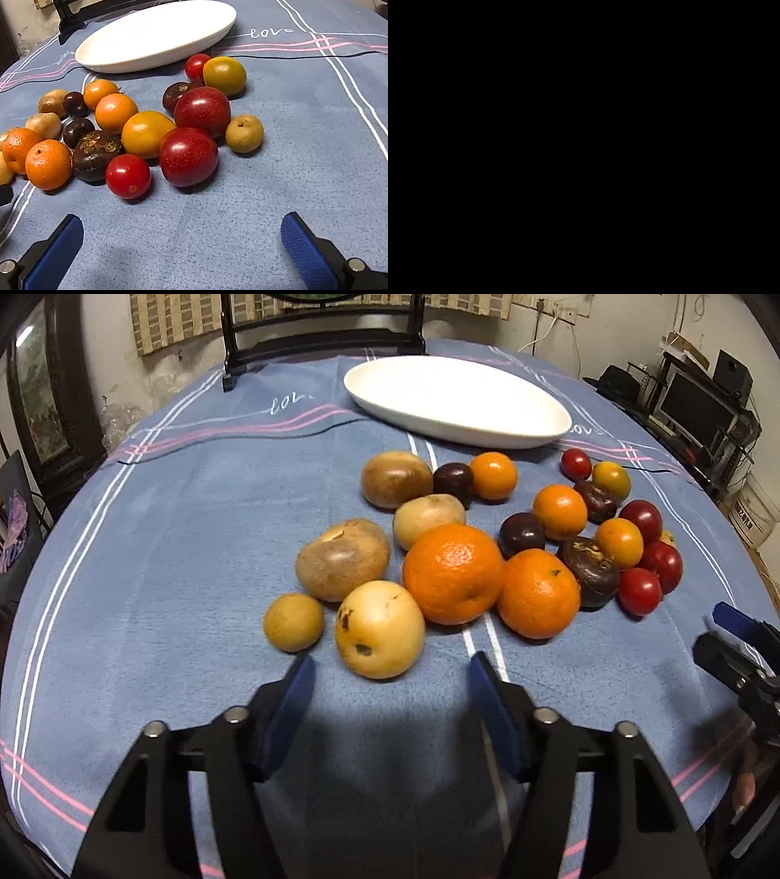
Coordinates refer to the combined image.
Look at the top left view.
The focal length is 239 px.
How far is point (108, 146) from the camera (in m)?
0.173
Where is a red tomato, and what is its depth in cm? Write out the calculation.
Pixel: (128, 175)
Edges: (112, 160), (146, 194)
Size in pixels = sqrt((146 - 112)^2 + (194 - 160)^2) = 48 px
Actual size: about 3.2 cm
Depth = focal length * actual size / size in pixels = 239 * 3.2 / 48 = 15.9 cm
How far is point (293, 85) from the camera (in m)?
0.210
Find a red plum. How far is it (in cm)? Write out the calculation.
Pixel: (188, 156)
Edges: (189, 127), (189, 187)
Size in pixels = 187 - 127 = 60 px
Actual size: about 3.6 cm
Depth = focal length * actual size / size in pixels = 239 * 3.6 / 60 = 14.3 cm
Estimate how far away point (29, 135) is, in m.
0.192
